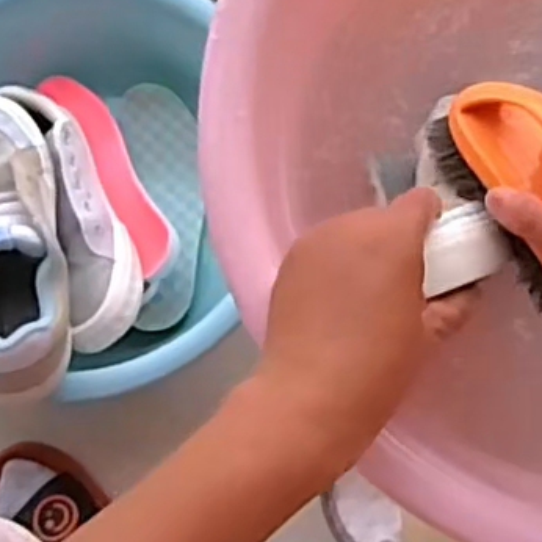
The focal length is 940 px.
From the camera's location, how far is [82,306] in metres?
0.74

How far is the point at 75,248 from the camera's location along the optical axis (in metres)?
0.77

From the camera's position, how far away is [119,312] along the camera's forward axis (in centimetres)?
75.5

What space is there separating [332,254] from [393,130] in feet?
0.61

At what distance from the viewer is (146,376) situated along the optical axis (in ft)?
2.48

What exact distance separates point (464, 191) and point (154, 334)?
42.1 cm

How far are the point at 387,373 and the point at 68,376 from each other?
1.348ft

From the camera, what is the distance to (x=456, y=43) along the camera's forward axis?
55.9 centimetres

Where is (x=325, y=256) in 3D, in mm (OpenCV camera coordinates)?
(22, -6, 379)

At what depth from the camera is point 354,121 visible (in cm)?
54.6

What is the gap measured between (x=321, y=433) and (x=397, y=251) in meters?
0.08

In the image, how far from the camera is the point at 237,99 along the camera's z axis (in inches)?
18.32

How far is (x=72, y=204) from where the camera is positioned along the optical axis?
765 mm

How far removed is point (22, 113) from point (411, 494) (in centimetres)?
49.9

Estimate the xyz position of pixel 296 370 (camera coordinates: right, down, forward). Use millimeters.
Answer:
(10, 38, 362)

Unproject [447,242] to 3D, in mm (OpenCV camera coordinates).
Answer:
(80, -13, 424)

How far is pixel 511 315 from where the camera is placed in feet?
1.72

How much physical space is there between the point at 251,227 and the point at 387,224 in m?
0.09
